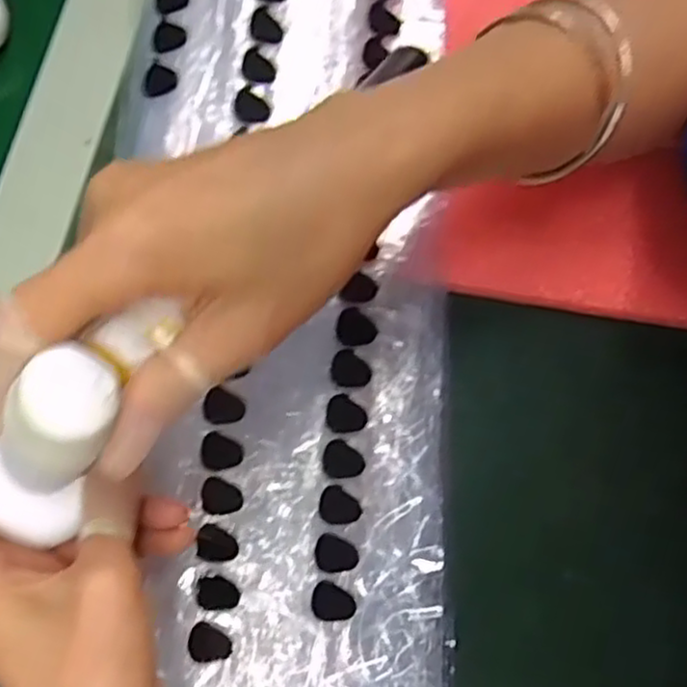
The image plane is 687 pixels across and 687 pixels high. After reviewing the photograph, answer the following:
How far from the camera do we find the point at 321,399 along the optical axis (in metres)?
0.29

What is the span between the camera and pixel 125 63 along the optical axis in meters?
0.34

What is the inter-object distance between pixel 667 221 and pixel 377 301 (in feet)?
0.44

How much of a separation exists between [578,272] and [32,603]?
0.27 m

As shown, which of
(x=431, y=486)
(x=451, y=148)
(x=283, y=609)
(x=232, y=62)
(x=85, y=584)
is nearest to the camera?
(x=85, y=584)

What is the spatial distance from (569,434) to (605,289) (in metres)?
0.07

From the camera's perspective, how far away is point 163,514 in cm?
22.3

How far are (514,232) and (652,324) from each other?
72 mm

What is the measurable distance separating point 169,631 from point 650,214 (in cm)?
27.4

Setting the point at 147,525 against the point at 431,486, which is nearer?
the point at 147,525

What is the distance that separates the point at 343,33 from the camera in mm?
353

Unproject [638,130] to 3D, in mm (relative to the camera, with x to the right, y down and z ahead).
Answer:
(108, -77, 308)

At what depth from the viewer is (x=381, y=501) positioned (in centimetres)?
29.0

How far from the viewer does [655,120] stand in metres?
0.31

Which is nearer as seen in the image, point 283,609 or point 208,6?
point 283,609

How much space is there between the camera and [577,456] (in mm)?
317

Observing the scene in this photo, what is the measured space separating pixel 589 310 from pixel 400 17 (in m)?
0.16

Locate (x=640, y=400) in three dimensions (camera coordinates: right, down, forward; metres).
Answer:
(0.125, 0.028, 0.331)

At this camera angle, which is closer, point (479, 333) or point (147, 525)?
point (147, 525)

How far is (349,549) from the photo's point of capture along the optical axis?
27.6 cm

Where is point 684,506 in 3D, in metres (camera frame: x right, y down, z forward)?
(0.136, 0.070, 0.309)

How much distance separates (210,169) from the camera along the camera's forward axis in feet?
0.61

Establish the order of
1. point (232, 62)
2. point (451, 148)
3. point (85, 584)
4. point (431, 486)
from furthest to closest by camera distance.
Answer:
point (232, 62), point (431, 486), point (451, 148), point (85, 584)
